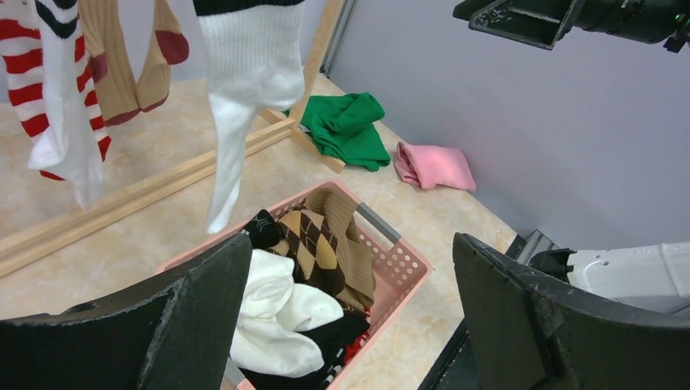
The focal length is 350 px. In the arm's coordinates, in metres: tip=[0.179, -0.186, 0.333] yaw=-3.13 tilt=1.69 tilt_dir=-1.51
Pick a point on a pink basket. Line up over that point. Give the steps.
Pink basket: pixel (401, 267)
Where the gripper would land: below the image
Gap right in the image ~ 0.182 m
Gap up in the image ~ 0.219 m
Image right, in the arm's axes = (cos(yaw), sin(yaw)) = (cos(-3.13), sin(-3.13)) = (-1.000, -0.012)
Image up, in the arm's axes = (-sin(yaw), cos(yaw)) = (0.012, -1.000)
Move = gap right * image right + gap up * image up = 0.182 * (-1.000, -0.012) + 0.219 * (0.012, -1.000) = (-0.179, -0.221) m
New position = tip + move = (0.179, -0.186) + (-0.179, -0.221) = (0.000, -0.407) m
Distance to move = sqrt((-0.179)**2 + (-0.221)**2) = 0.284 m
Lined up before moving (within 0.02 m)? 0.284 >= 0.02, so no
